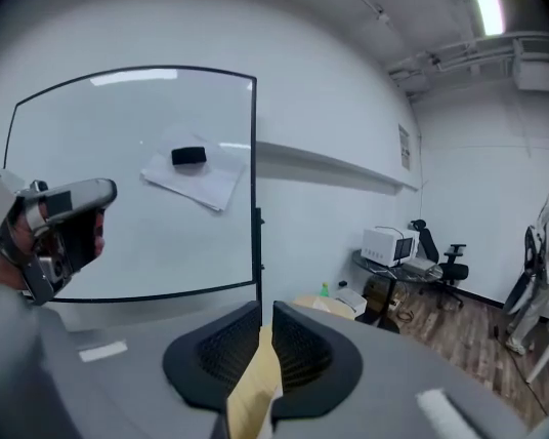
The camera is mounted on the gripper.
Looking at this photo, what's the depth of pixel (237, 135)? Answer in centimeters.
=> 54.9 centimeters.
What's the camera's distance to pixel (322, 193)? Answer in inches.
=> 46.4 inches.
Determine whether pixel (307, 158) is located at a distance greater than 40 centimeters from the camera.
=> Yes.
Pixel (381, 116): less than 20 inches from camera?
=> No.
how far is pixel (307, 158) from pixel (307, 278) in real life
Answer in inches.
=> 35.4 inches.
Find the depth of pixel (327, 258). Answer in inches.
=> 48.9 inches.
